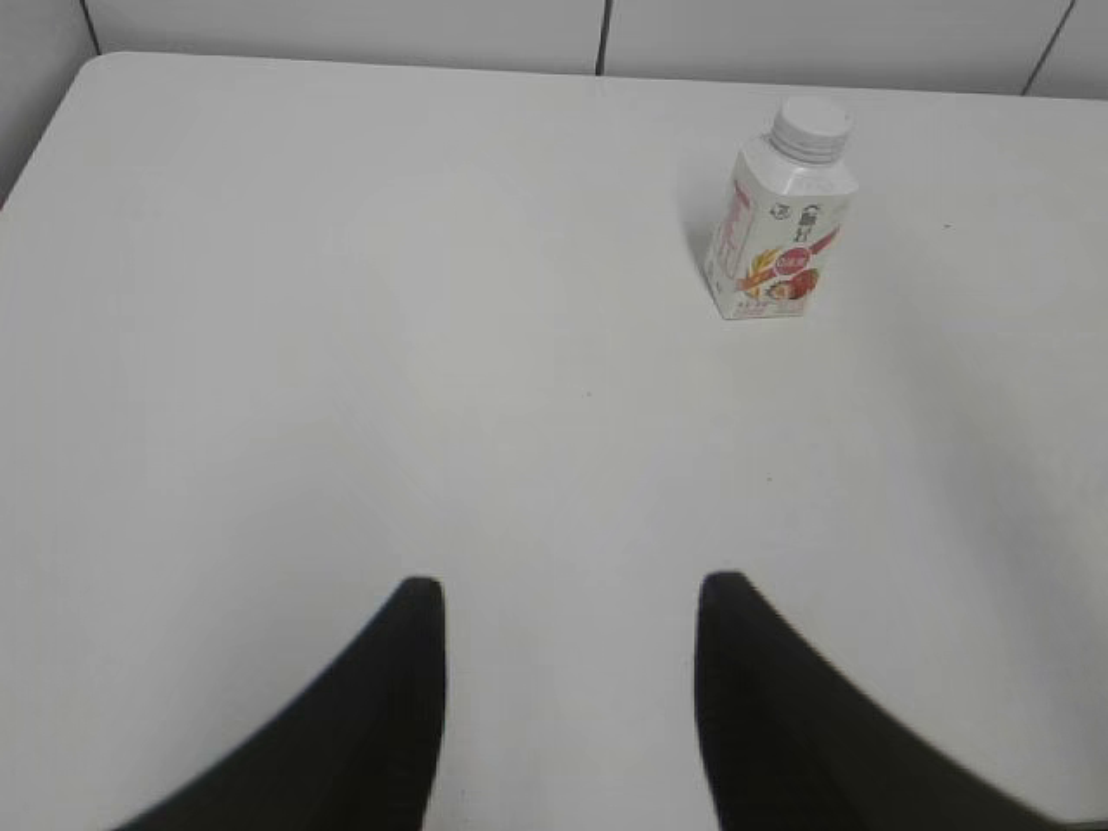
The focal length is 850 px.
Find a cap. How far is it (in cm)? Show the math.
Position in the image: (809, 134)
Edges: (775, 117), (846, 141)
Size in the image = sqrt((846 - 775)**2 + (141 - 117)**2) = 75 px
True size ~ 3.6 cm
Depth = focal length * true size / size in the image = 850 * 3.6 / 75 = 40.8 cm
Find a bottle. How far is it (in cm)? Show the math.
Position in the image: (790, 191)
Edges: (748, 318), (821, 100)
Size in the image = sqrt((821 - 748)**2 + (318 - 100)**2) = 230 px
True size ~ 12.7 cm
Depth = focal length * true size / size in the image = 850 * 12.7 / 230 = 46.9 cm
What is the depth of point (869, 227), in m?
0.577
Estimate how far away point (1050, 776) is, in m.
0.337
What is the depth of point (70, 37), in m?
0.641
